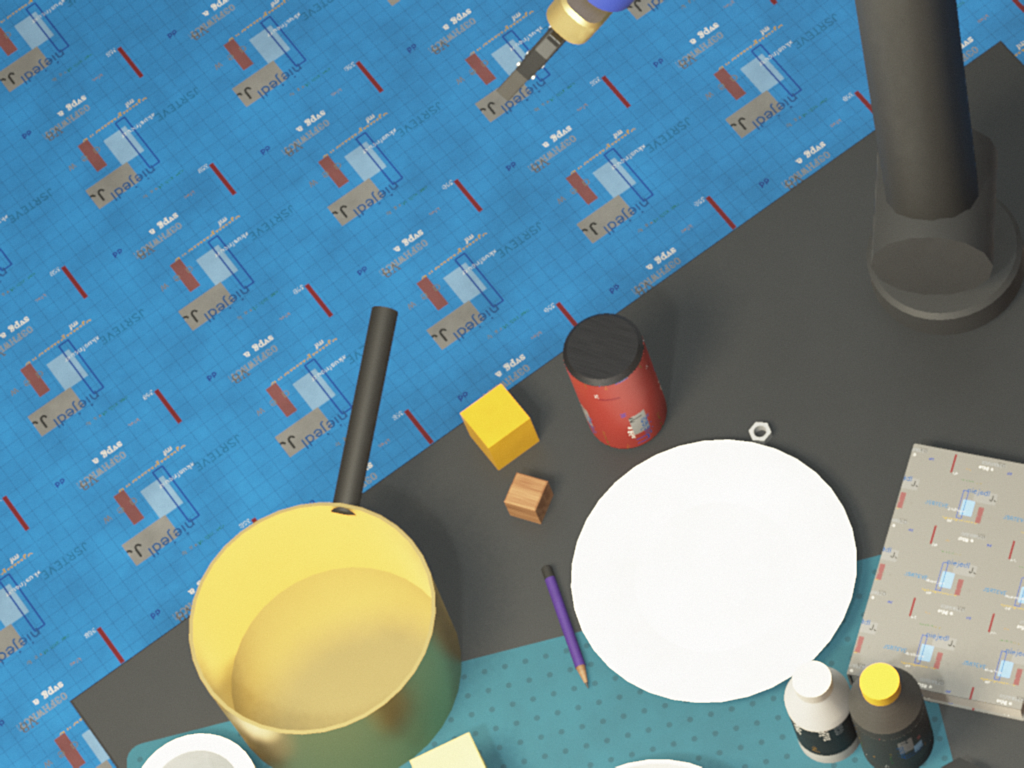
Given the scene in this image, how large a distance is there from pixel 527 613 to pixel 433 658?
0.431ft

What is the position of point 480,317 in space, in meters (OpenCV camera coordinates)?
(-0.032, -0.067, 4.439)

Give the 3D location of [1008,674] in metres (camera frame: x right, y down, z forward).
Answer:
(0.387, 0.227, 3.433)

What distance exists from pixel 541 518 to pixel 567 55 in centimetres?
106.7

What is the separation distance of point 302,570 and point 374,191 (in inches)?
39.16

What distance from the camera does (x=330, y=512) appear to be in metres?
3.523

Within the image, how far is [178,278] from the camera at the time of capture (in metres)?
4.530

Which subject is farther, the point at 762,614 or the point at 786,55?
the point at 786,55

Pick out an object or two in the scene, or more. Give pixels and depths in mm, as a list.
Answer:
- can (615, 380): 3510 mm
- book (952, 584): 3477 mm

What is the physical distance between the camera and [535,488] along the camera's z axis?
3.584 meters

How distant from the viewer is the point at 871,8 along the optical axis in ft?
10.577

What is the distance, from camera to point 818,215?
3.681 metres

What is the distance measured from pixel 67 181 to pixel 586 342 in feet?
3.995

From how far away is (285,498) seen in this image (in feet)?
14.397

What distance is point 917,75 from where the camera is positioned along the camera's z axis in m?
3.291

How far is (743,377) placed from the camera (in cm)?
362.5

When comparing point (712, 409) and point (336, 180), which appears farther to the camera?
point (336, 180)

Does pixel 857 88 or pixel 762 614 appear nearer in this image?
pixel 762 614
